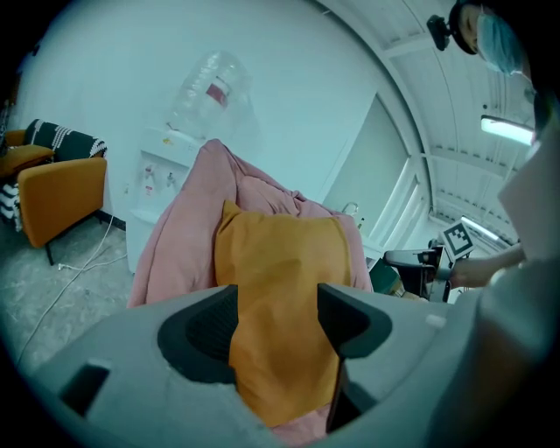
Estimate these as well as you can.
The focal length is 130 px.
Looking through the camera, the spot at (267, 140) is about 0.862 meters away.
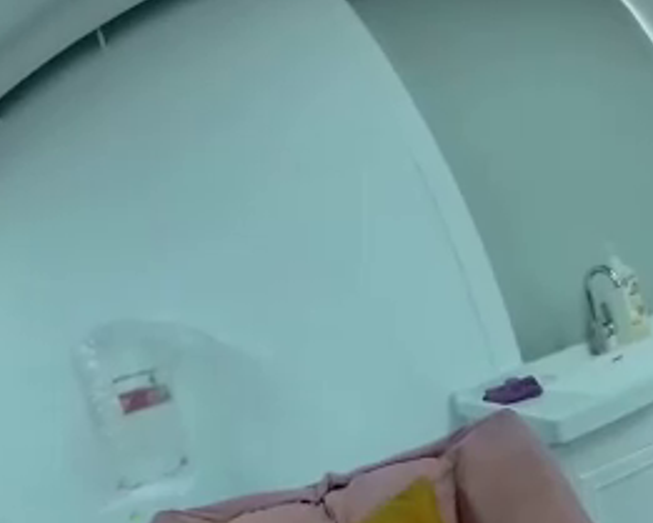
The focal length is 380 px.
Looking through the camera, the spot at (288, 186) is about 1.319 meters away.
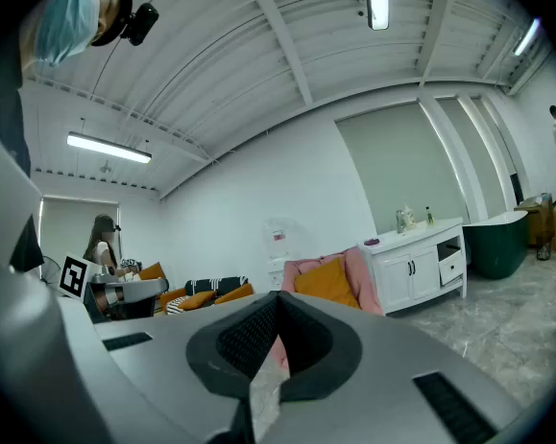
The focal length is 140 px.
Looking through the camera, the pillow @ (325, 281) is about 0.906 meters away.
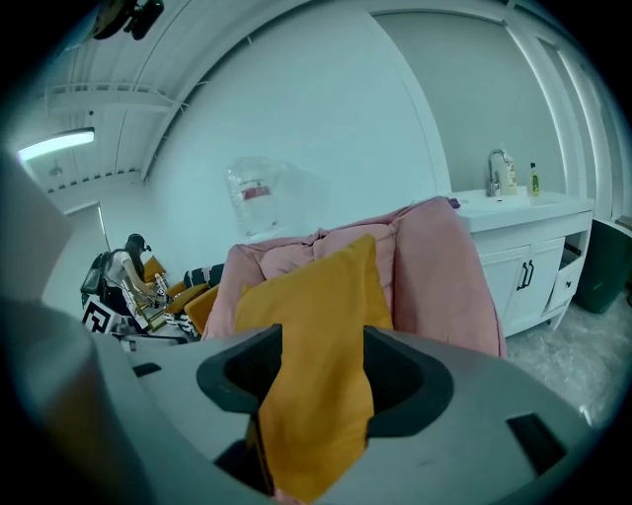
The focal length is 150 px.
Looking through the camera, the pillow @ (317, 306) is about 0.222 meters away.
